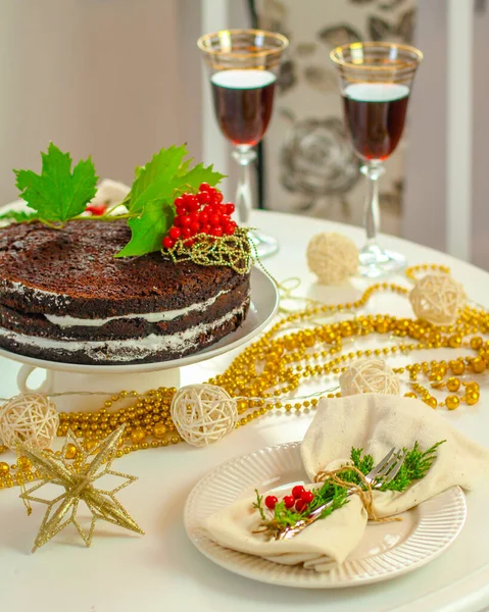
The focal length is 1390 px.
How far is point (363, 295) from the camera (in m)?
1.405
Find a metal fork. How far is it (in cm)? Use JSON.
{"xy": [371, 477], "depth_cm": 103.1}
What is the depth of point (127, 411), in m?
1.146
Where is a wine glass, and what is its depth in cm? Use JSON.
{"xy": [375, 125], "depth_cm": 140.7}
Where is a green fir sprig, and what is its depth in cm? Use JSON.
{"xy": [341, 493], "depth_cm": 98.0}
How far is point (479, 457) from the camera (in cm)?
104.5
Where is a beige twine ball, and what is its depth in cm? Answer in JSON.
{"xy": [203, 413], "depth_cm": 109.7}
